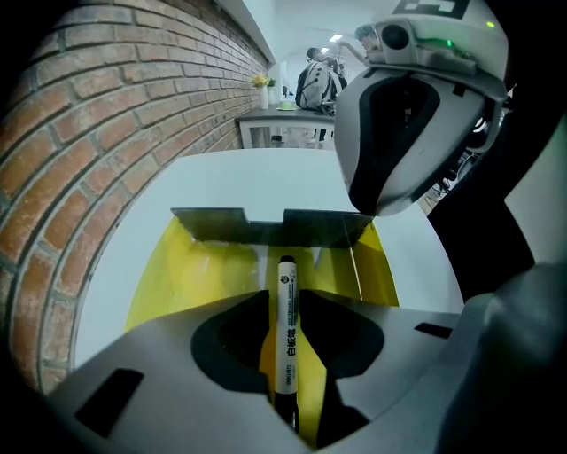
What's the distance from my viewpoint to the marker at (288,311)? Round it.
It's 9 cm away.
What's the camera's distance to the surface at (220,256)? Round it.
The camera is 13 cm from the surface at (220,256).
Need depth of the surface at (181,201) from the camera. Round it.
I'd estimate 19 cm.
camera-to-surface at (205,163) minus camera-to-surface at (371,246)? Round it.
The surface at (205,163) is farther by 17 cm.
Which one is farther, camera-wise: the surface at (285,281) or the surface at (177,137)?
The surface at (177,137) is deeper.
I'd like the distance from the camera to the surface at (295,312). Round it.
Looks like 9 cm.
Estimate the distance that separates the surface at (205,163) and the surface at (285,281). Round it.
Roughly 31 cm.
